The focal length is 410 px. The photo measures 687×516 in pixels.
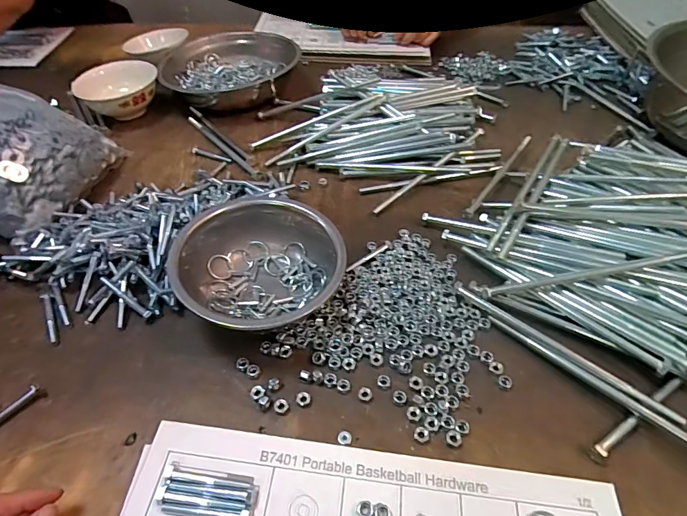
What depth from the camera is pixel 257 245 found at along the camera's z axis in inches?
19.73

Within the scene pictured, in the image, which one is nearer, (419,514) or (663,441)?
(419,514)

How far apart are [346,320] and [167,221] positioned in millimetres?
245

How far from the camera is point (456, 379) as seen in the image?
40.1cm

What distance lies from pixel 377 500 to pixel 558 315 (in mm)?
262

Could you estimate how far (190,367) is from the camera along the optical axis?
1.349ft

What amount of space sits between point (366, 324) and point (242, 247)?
0.178 m

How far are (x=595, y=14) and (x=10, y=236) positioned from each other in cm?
129.6

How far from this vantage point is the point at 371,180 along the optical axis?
2.044 feet

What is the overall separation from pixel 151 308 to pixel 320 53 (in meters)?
0.719

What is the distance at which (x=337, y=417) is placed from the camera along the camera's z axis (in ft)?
1.253

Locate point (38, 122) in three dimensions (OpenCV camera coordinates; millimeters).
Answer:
(-410, -182, 539)

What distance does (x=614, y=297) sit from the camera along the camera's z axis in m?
0.442

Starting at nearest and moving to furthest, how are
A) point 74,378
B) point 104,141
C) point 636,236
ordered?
1. point 74,378
2. point 636,236
3. point 104,141

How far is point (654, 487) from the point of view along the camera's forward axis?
0.347 m

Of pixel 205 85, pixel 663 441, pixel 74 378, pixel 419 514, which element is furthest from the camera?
pixel 205 85

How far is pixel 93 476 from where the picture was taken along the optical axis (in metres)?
0.345

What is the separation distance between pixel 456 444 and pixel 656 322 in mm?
234

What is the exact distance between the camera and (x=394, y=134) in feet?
2.117

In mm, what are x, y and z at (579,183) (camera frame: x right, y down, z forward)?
(307, -98, 549)

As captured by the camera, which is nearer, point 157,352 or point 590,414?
point 590,414

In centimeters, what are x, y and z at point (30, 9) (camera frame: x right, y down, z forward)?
(-80.8, -64.0, 103.3)

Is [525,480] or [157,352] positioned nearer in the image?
[525,480]
